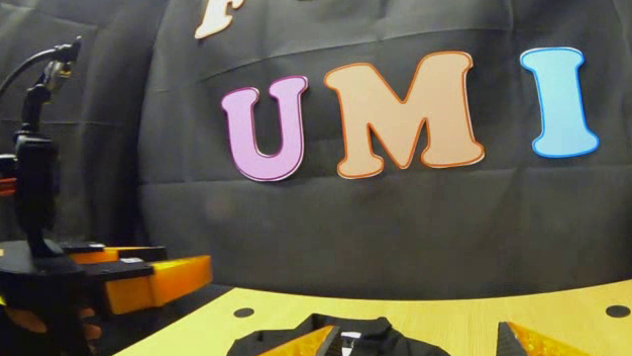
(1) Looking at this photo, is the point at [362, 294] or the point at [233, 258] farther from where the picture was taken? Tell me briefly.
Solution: Probably the point at [233, 258].
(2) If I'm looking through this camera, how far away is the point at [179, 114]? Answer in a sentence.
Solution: I'd estimate 107.8 centimetres.
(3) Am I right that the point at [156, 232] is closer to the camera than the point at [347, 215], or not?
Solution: no
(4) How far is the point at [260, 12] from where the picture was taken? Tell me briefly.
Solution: About 94.9 centimetres.
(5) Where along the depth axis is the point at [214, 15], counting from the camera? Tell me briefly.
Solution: Looks like 104.4 centimetres.
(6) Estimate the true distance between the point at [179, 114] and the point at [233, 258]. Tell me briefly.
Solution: 57.3 centimetres
